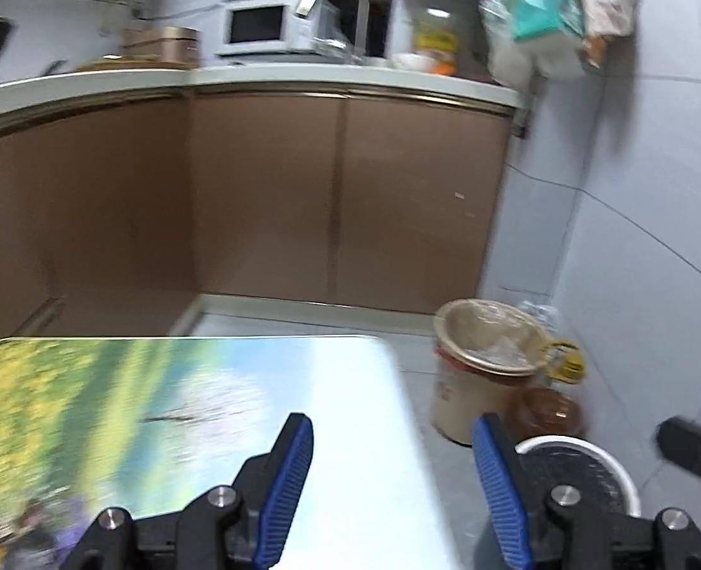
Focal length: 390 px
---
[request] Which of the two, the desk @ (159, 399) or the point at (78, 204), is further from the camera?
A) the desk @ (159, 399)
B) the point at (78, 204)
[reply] B)
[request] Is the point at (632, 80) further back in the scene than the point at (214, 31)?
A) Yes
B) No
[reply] B)
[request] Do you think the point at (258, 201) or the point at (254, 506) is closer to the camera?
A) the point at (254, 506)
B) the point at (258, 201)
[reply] A)
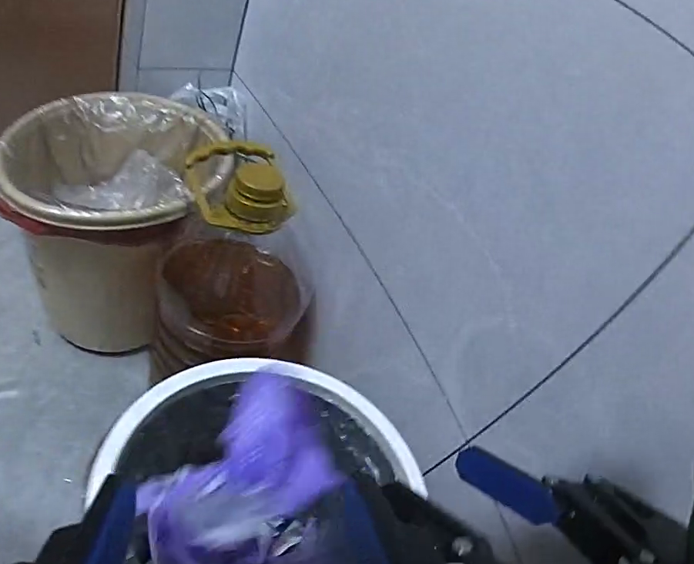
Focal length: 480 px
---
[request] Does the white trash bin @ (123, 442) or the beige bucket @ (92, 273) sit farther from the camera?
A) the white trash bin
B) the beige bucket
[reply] B)
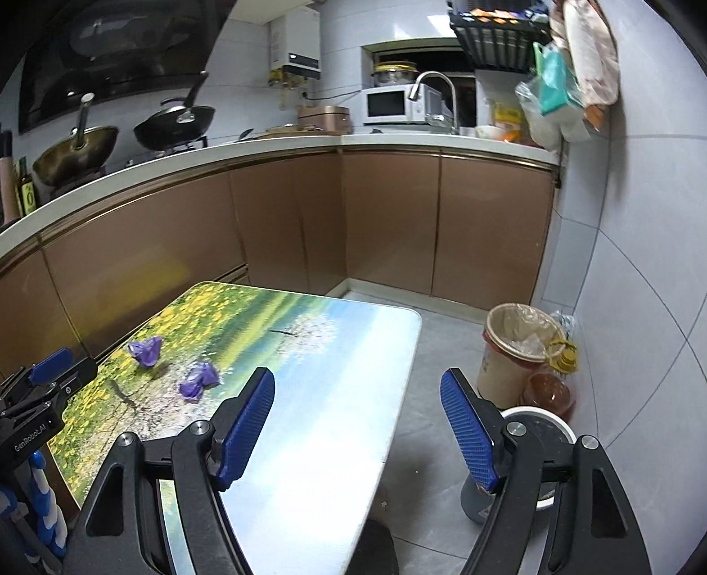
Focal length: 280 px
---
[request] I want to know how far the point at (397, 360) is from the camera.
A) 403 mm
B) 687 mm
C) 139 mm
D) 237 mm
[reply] A)
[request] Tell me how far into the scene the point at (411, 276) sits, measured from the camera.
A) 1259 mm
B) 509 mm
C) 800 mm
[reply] A)
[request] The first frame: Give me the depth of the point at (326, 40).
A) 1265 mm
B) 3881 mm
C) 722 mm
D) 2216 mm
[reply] A)
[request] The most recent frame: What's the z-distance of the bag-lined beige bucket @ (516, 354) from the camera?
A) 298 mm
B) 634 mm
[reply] B)
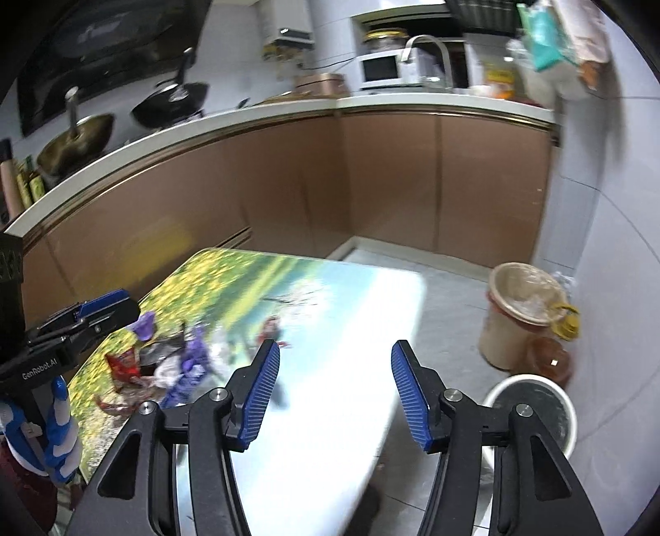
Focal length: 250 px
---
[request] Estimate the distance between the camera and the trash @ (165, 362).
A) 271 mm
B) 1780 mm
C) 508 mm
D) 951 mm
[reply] A)
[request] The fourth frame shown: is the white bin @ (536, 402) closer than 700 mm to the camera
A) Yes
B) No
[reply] A)
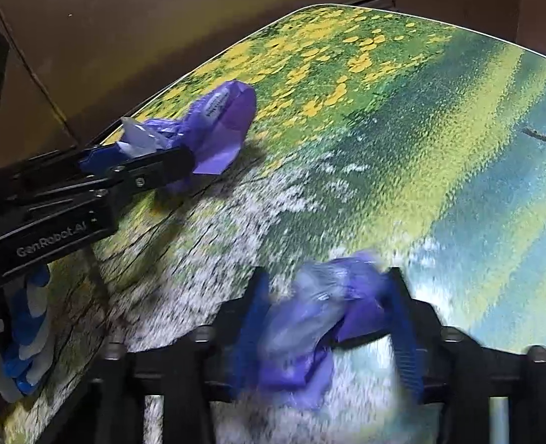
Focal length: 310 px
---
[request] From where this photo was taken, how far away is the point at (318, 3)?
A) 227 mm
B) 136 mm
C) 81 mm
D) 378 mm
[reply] D)
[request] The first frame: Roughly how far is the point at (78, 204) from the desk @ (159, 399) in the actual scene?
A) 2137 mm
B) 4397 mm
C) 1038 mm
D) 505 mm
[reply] D)
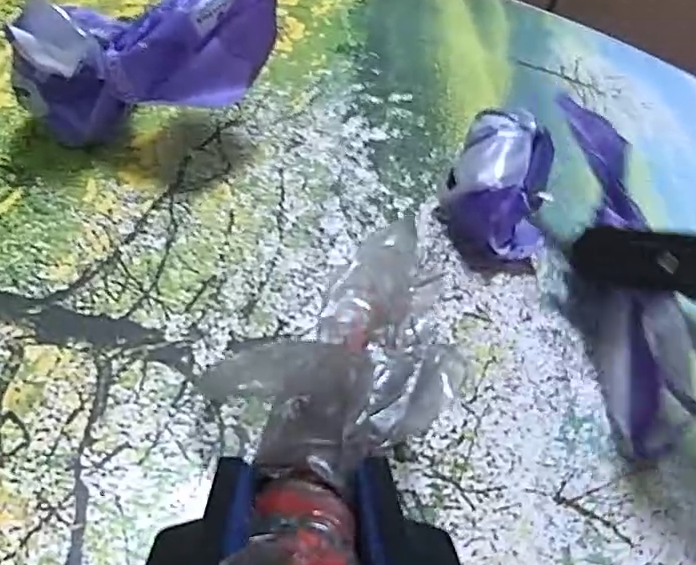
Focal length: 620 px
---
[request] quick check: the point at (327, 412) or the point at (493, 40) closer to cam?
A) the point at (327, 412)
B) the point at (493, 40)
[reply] A)
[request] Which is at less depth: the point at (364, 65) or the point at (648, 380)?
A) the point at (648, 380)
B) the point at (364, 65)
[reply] A)
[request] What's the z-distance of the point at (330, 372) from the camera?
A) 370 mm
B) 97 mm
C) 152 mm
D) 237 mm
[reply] C)
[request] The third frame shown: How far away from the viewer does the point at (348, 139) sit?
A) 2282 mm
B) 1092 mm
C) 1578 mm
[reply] B)
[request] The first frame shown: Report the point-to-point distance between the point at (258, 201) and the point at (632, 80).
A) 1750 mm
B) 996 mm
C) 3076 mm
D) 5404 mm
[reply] B)
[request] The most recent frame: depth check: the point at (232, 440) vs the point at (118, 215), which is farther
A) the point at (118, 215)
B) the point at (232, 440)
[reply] A)
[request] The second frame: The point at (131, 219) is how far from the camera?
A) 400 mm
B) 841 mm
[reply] A)
